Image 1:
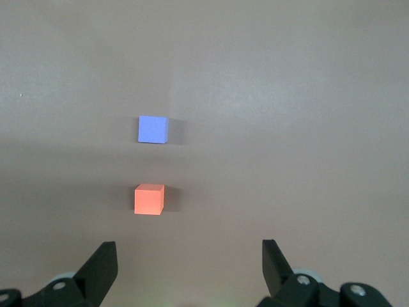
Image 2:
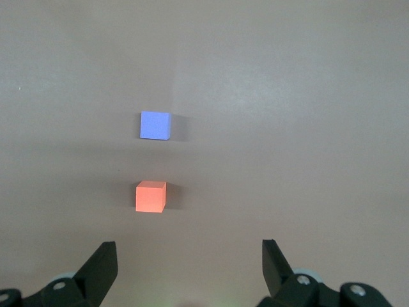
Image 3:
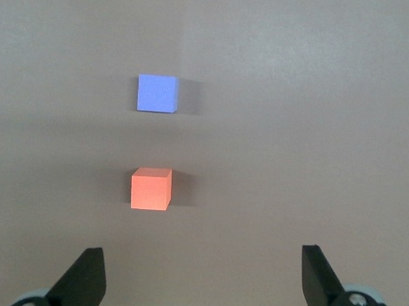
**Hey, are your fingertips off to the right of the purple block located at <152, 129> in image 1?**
yep

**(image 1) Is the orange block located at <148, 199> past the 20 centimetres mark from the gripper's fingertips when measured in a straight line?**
yep

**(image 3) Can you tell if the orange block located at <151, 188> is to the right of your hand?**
nope

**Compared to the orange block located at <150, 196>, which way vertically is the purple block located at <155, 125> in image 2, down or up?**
up

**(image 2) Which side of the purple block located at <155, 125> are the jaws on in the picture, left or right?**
right

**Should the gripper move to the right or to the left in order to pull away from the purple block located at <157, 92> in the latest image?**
right

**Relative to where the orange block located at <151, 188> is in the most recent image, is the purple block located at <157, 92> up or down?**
up

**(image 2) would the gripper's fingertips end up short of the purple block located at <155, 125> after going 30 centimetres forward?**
yep

